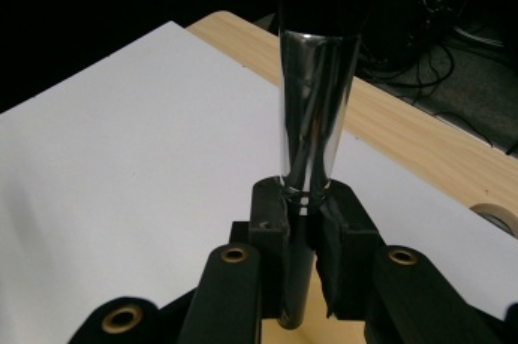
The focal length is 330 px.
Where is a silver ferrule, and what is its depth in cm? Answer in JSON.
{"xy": [318, 56], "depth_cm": 6.5}
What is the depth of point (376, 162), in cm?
32.8
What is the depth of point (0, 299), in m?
0.303
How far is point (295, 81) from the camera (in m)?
0.071
